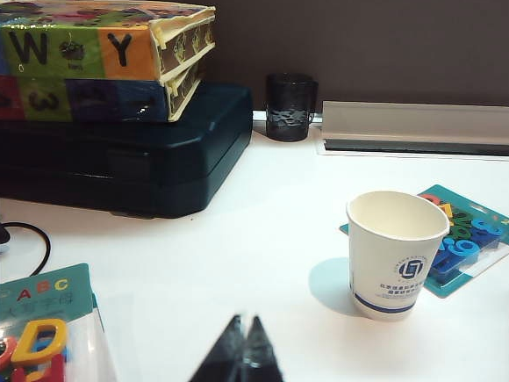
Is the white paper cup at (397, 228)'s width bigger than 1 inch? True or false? True.
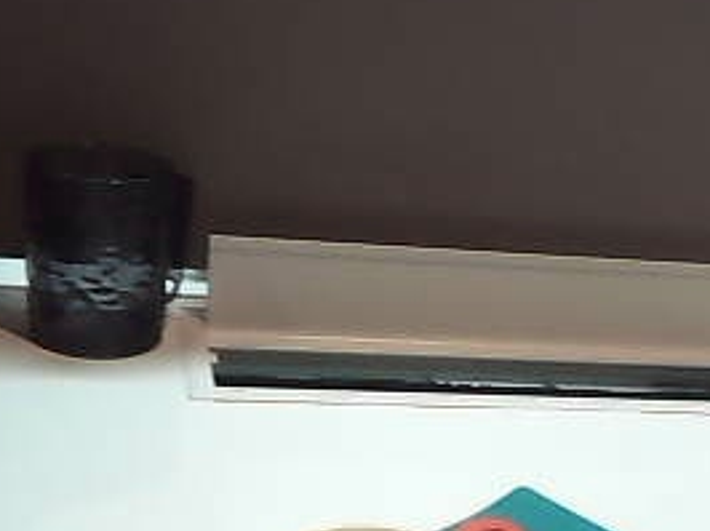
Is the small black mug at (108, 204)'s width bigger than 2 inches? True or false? True.
